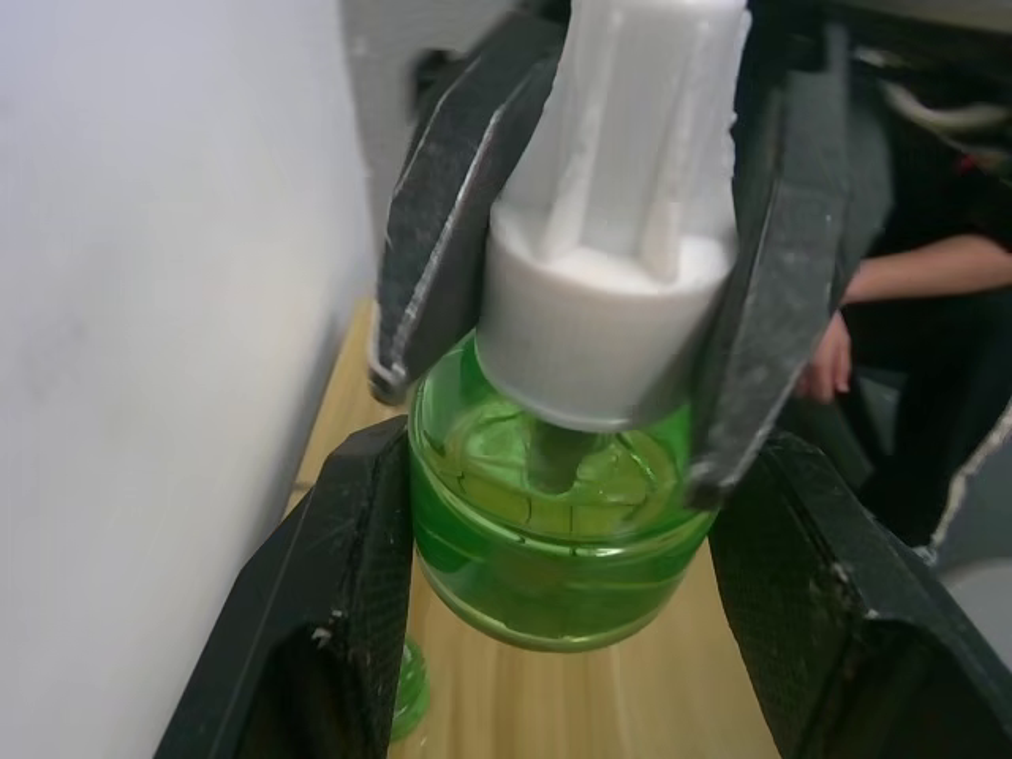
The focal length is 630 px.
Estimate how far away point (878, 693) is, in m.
0.06
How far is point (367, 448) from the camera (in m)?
0.08
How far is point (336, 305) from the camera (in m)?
0.52
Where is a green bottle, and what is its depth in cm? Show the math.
Position in the image: (552, 536)
Endpoints: (410, 462), (692, 558)
Size in pixels = sqrt((692 - 410)^2 + (558 - 462)^2) = 298 px
Real size ≈ 3.6 cm
Depth = focal length * real size / size in pixels = 630 * 3.6 / 298 = 7.6 cm
